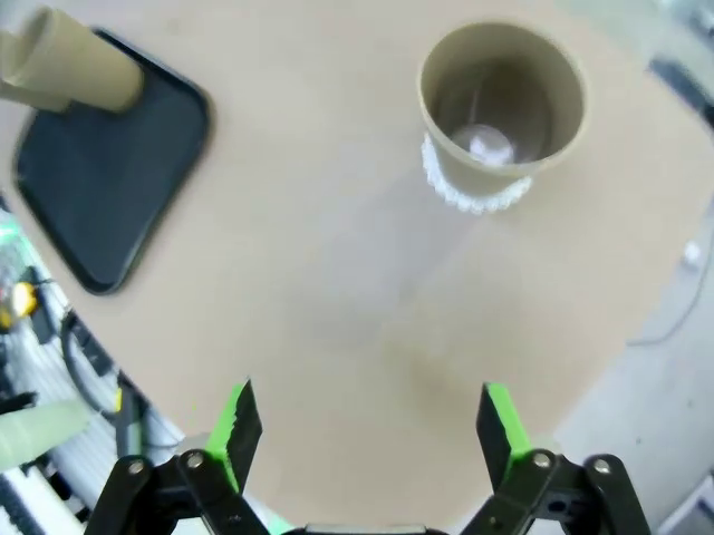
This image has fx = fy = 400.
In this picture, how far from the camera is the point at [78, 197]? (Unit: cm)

40.7 centimeters

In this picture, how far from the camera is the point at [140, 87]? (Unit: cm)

38.2 centimeters

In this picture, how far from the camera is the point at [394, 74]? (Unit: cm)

33.2 centimeters

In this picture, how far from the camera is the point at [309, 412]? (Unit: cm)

36.4 centimeters

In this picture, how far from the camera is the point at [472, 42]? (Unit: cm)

18.4 centimeters

